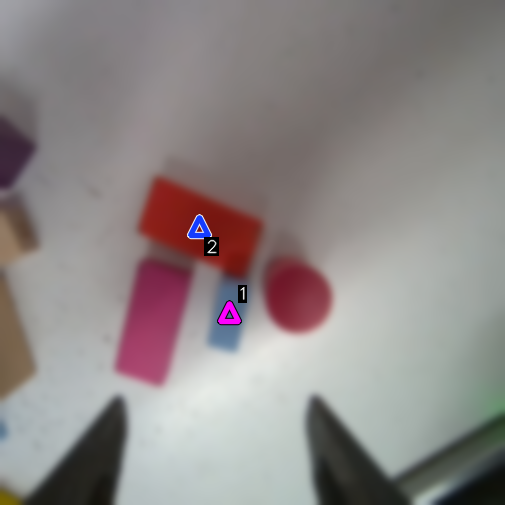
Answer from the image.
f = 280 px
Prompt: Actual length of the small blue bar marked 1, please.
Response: 3.2 cm

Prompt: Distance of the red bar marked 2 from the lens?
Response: 14.3 cm

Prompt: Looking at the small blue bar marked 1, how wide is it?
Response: 1.4 cm

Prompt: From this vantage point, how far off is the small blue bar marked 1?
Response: 13.1 cm

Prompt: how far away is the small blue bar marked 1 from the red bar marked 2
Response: 4.3 cm

